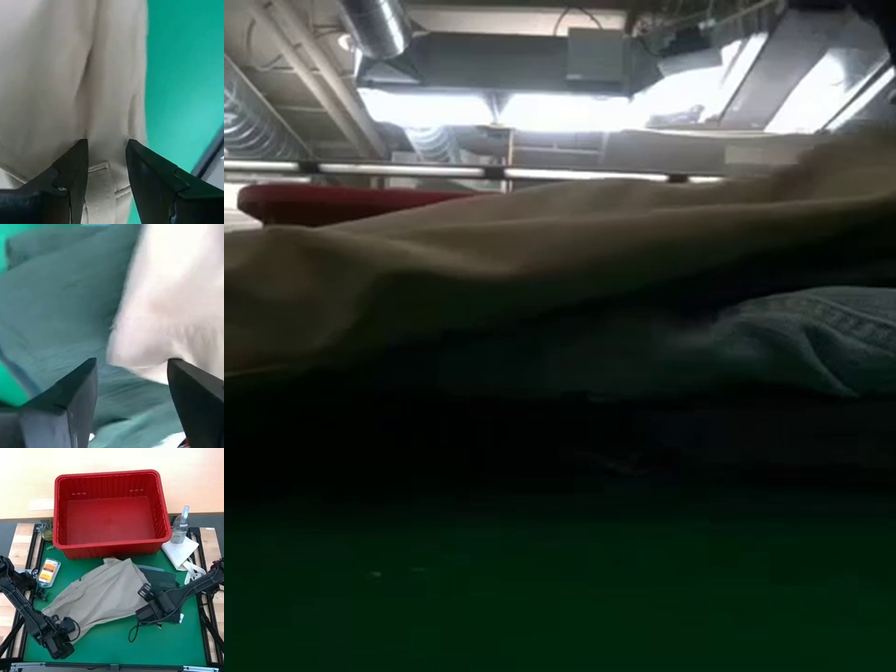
- point (156, 134) distance from lens: 6.9 inches.
- point (214, 41) camera range: 6.8 inches.
- point (188, 61) z distance from camera: 6.7 inches.
- point (164, 163) or point (210, 41) in front: Point (164, 163).
